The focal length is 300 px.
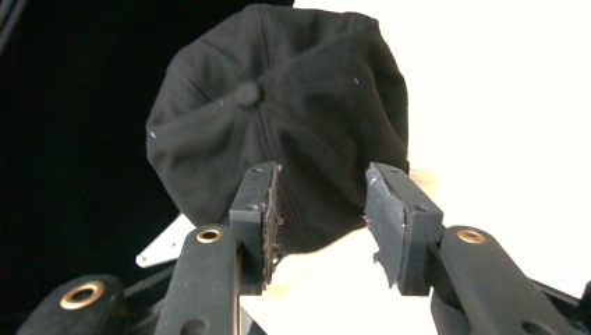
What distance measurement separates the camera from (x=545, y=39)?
1.057 feet

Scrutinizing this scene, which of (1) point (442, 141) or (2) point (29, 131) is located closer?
(1) point (442, 141)

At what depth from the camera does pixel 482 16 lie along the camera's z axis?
373 mm

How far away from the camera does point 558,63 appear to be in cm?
30.9

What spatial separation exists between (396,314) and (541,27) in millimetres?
352

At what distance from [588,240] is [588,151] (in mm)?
80

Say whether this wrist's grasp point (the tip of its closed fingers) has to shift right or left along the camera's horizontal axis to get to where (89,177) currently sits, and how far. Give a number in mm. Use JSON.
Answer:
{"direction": "left", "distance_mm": 709}

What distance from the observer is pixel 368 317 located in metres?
0.349

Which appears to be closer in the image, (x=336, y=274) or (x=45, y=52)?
(x=336, y=274)

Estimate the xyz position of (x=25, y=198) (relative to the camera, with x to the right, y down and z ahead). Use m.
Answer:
(-0.833, 0.098, 0.931)

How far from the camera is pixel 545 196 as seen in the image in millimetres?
282

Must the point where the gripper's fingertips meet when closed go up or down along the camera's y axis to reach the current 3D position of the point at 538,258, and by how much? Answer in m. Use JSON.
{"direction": "down", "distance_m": 0.076}

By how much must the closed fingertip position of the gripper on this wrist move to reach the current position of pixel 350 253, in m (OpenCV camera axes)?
(0.063, 0.105, 0.279)

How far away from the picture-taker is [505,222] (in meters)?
0.297

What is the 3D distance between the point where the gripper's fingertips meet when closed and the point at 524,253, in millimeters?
273

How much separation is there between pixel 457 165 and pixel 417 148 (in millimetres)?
54

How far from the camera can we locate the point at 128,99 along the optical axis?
3.330 ft

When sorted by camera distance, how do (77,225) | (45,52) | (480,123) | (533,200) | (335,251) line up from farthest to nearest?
(77,225) → (45,52) → (335,251) → (480,123) → (533,200)

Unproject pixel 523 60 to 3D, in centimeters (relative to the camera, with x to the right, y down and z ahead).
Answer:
(25.1, -11.7, 33.0)

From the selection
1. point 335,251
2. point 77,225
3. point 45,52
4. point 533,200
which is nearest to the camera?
point 533,200

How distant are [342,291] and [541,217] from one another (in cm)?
22.7

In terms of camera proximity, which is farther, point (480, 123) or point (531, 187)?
point (480, 123)

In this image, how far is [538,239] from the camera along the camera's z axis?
0.903ft

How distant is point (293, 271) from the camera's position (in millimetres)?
442

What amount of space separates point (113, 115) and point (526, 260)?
1.121 m

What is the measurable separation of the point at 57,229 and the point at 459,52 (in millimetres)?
1250

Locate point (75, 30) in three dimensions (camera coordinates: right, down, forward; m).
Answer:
(-0.615, -0.385, 0.844)
